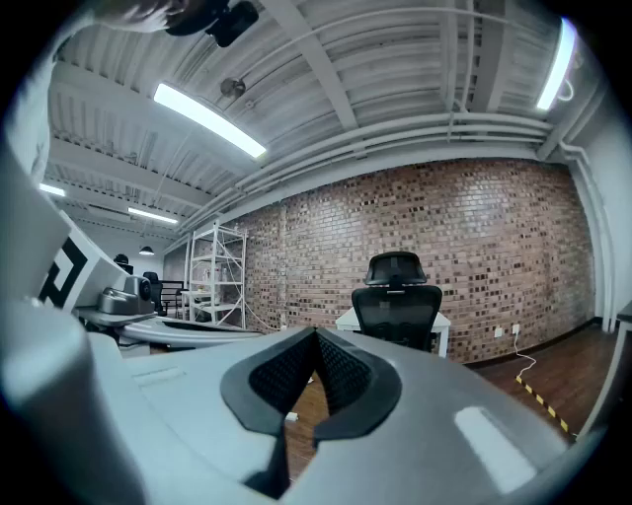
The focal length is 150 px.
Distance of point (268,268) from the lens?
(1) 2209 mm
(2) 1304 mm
(1)
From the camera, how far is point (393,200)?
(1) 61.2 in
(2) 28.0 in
(1)
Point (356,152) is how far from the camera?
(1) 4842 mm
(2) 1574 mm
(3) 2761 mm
(2)
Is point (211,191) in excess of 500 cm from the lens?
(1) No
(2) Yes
(1)
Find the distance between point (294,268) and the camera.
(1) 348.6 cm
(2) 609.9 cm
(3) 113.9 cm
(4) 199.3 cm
(4)
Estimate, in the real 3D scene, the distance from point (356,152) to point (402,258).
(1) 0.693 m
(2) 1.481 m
(2)
